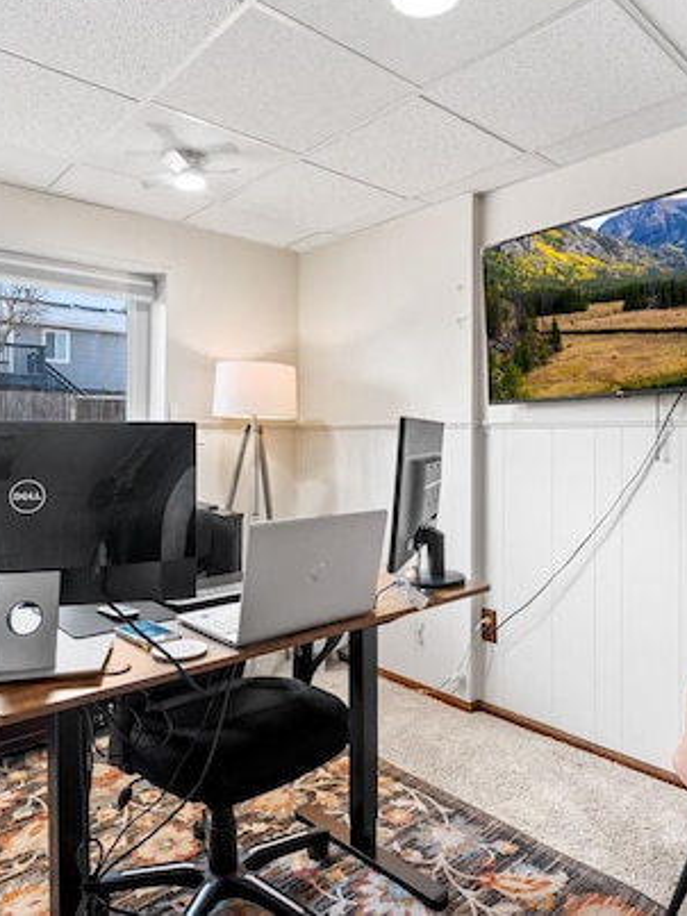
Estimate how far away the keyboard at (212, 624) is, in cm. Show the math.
Opposite edges: (177, 618), (239, 618)
Physical size ≈ 14.3 cm
Apparent size = 239 - 177 = 62 px
Focal length ≈ 670 px
Distance from the camera = focal length · physical size / apparent size = 670 · 14.3 / 62 = 154.5 cm
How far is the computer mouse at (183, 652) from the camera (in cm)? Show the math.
Opposite edges: (151, 655), (209, 646)
Physical size ≈ 12.0 cm
Apparent size = √((209 - 151)² + (655 - 646)²) = 59 px
Distance from the camera = focal length · physical size / apparent size = 670 · 12.0 / 59 = 136.3 cm
